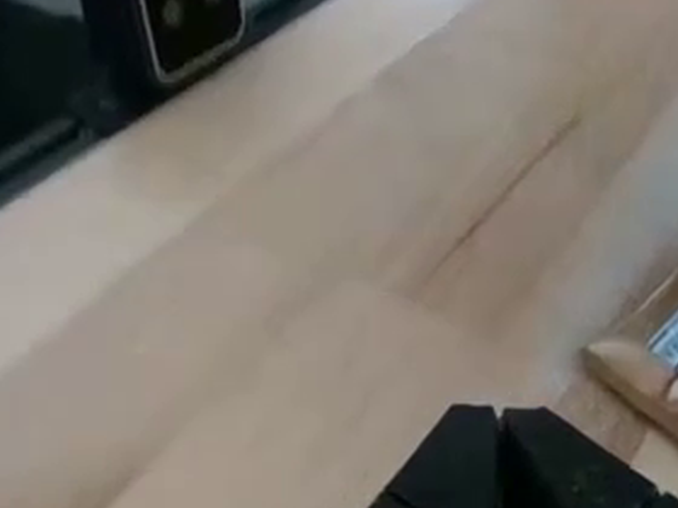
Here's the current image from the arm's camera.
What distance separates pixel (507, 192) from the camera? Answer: 25 centimetres or so.
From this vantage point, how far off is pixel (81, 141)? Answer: About 26 centimetres.
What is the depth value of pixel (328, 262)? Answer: Close to 23 centimetres.
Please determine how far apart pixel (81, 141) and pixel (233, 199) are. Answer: About 5 centimetres apart.
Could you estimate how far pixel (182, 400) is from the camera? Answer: Maybe 20 centimetres.
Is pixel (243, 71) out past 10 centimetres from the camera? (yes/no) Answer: yes
